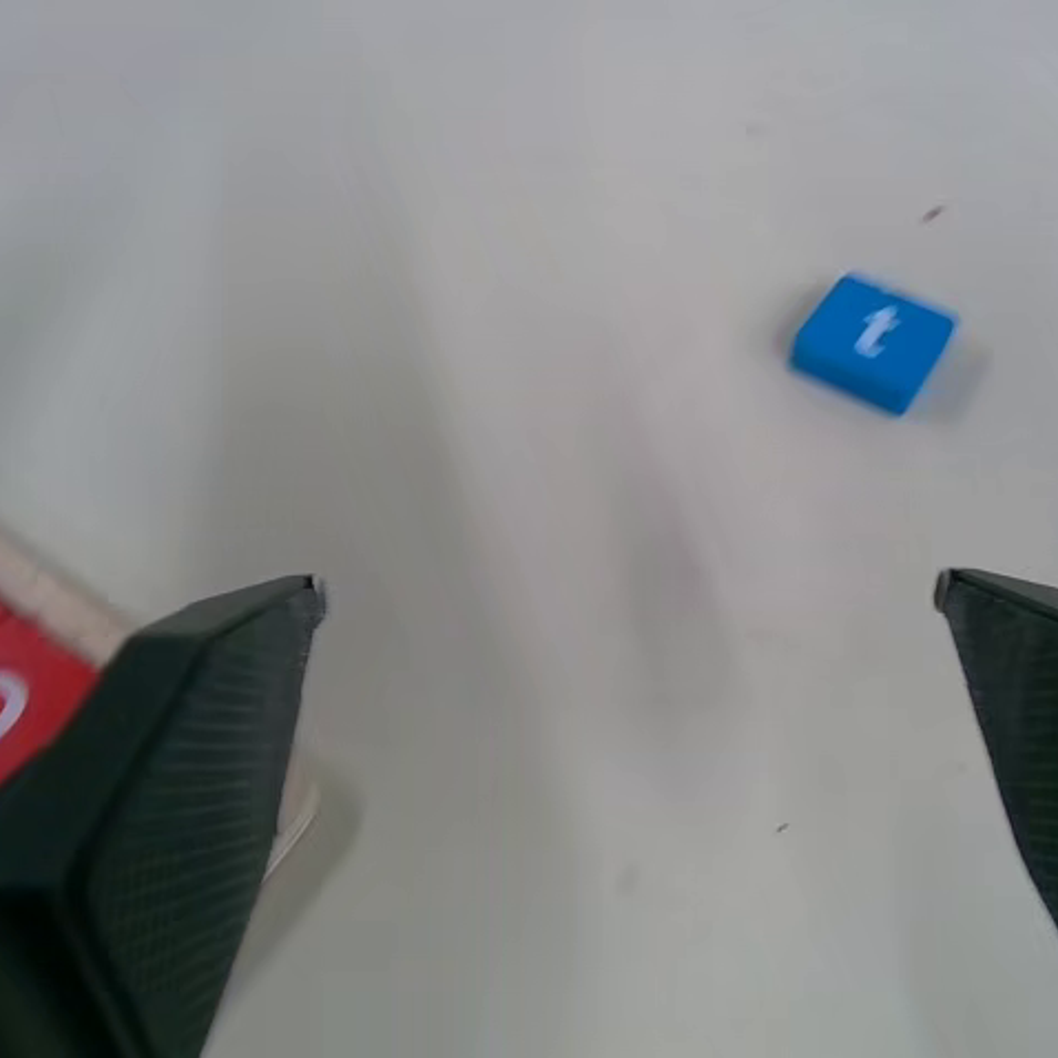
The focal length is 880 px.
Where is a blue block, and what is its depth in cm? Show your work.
Location: (873, 341)
Endpoints: (811, 314), (931, 367)
Apparent span = √((931 − 811)² + (367 − 314)²) = 131 px
Actual span ≈ 3.0 cm
Depth = focal length × actual span / apparent span = 880 × 3.0 / 131 = 20.2 cm
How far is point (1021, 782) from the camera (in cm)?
8.5
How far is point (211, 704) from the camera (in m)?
0.072
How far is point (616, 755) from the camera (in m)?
0.162
